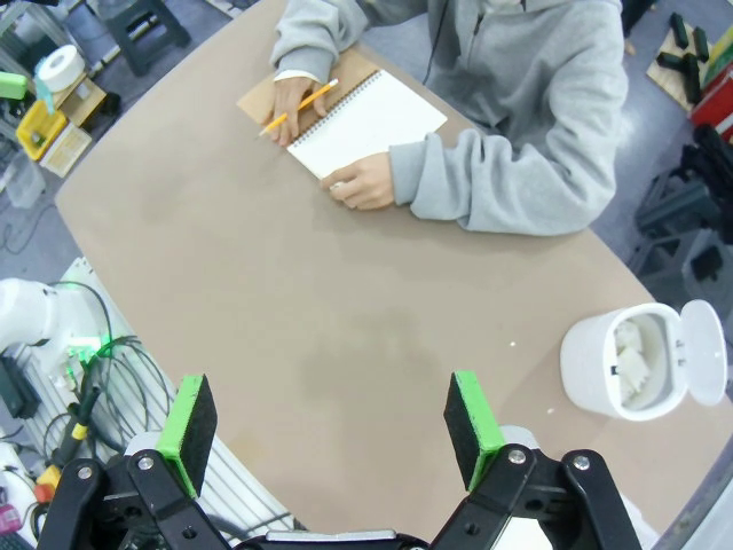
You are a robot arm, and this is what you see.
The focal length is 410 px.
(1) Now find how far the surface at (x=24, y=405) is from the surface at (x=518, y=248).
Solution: 101.2 centimetres
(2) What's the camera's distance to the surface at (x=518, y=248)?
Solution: 56.1 centimetres
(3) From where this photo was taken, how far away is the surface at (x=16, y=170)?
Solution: 163.5 centimetres
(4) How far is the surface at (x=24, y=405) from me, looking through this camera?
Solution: 65.8 centimetres
